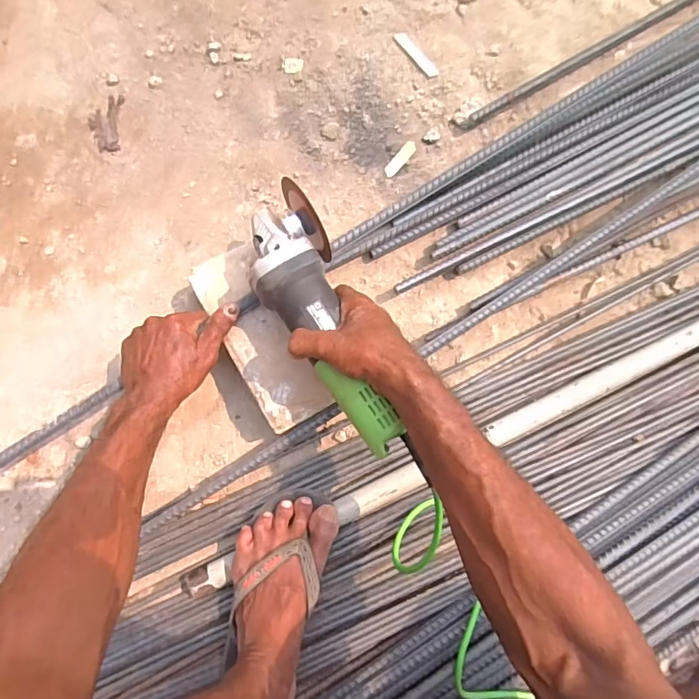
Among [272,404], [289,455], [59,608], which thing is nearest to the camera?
[59,608]

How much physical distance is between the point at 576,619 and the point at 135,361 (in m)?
0.436

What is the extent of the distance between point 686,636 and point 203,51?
1.017m

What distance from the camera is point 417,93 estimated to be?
2.173 feet

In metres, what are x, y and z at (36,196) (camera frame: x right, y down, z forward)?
(-0.404, -0.197, 0.642)

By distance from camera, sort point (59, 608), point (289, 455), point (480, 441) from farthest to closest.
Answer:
point (289, 455) → point (480, 441) → point (59, 608)

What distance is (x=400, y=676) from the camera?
0.573 m

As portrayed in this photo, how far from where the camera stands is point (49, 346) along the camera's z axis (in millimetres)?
610

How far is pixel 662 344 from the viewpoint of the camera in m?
0.644

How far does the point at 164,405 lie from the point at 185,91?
43.6 cm

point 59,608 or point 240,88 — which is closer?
point 59,608

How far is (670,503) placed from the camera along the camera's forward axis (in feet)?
2.002

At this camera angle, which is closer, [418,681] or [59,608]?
[59,608]

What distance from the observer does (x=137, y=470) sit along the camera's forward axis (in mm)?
416

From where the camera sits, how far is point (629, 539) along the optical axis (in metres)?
0.596

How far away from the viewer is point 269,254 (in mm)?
478

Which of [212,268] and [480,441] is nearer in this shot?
[480,441]

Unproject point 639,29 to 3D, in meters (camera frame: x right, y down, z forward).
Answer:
(0.388, -0.428, 0.665)

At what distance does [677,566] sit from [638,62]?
660mm

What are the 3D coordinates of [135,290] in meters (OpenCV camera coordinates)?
(-0.271, -0.075, 0.628)

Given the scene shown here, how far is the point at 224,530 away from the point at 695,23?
2.931ft

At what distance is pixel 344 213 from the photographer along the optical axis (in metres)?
0.664

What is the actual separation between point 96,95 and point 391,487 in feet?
2.084
